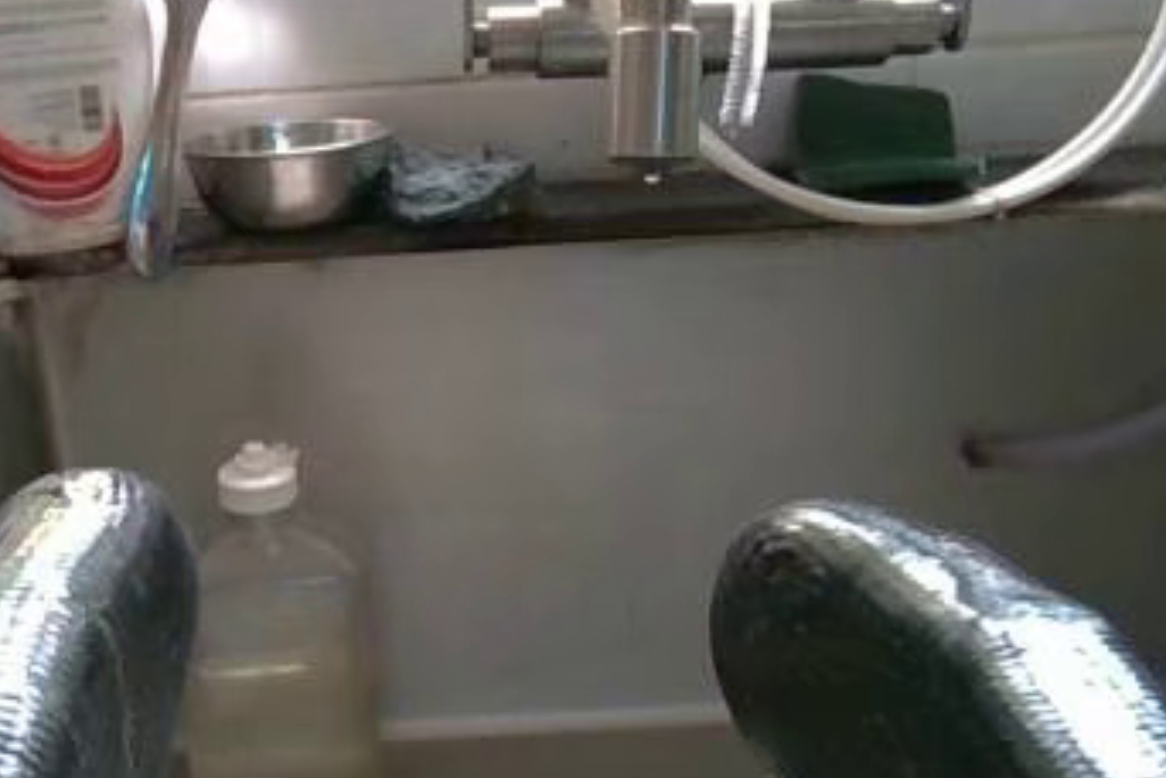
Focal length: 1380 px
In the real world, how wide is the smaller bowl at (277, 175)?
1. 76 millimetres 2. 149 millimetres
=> 1.
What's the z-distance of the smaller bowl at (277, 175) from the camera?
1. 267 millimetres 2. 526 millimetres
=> 2.
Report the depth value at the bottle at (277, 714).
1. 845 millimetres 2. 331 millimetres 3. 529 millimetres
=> 3.
